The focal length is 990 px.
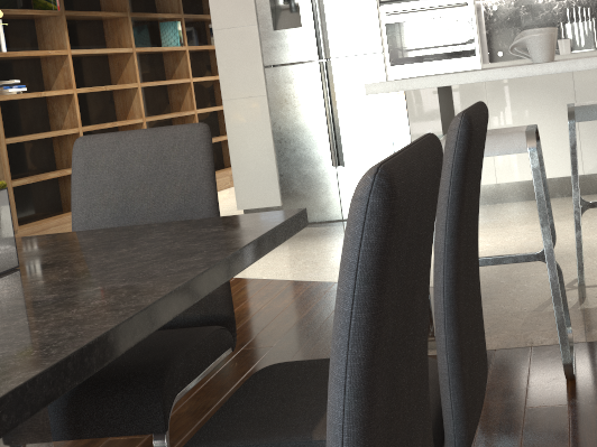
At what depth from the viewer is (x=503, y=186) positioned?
686 centimetres

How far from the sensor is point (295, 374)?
193 centimetres

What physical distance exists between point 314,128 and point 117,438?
4.11 m

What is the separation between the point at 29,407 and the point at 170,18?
9050 mm

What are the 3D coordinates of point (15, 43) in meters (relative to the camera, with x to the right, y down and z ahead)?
(-2.22, -1.45, 8.18)

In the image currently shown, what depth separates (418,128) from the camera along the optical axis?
22.7 feet

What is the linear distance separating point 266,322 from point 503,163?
2910 millimetres

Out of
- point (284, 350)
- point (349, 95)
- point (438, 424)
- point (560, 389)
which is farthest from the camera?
point (349, 95)

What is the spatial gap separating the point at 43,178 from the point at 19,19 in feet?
4.39

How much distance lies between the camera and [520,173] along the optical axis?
22.2ft

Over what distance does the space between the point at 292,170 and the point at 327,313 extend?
9.35 feet

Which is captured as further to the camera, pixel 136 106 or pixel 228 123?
pixel 136 106

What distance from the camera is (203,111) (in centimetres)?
1021

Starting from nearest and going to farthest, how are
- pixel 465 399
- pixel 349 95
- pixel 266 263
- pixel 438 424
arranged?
pixel 465 399 → pixel 438 424 → pixel 266 263 → pixel 349 95

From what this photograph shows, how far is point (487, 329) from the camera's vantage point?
3.79 m

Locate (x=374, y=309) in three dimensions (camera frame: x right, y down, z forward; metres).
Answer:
(0.06, 0.07, 0.83)

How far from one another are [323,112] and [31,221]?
2593 mm

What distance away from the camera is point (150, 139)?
2588mm

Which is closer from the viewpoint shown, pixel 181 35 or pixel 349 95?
pixel 349 95

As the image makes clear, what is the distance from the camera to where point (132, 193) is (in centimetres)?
259

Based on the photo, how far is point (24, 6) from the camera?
8293mm

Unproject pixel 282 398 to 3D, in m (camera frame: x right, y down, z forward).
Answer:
(-0.02, 0.31, 1.80)

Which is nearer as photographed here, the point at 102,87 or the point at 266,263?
the point at 266,263
